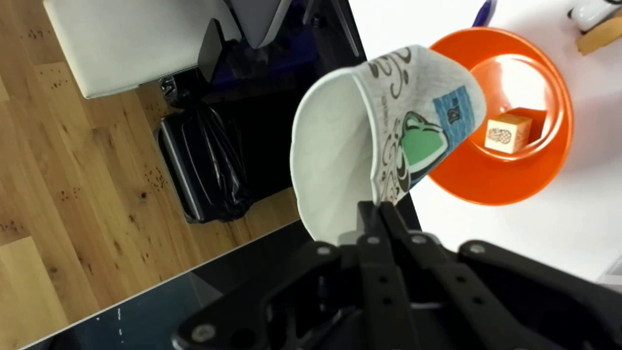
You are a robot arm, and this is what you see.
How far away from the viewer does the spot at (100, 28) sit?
It's roughly 1.093 m from the lens.
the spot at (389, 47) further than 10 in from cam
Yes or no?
Yes
